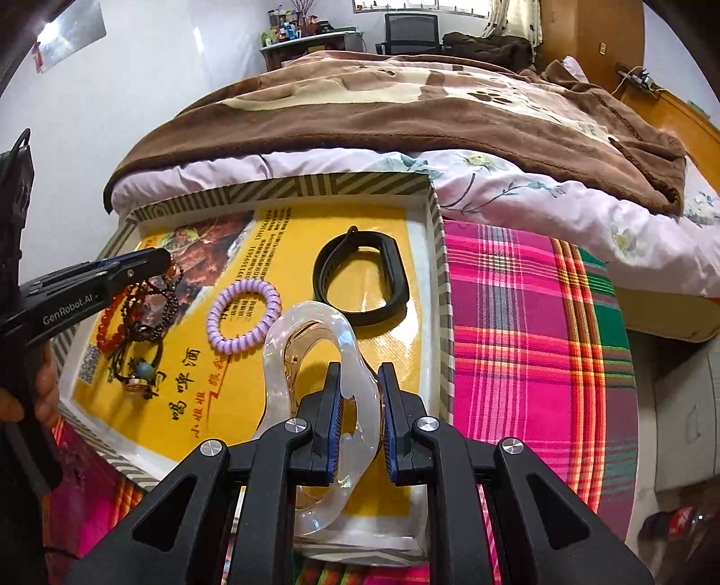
* **the black wristband near <360, 279> depth estimate (mm):** 177
* **the spot at <515, 380> distance from lens (mm):** 132
* **Euclidean the spot at <435, 219>–the spot at <553, 415> (mm):** 137
* **viewer distance to the turquoise bead near <144, 369> (mm):** 141
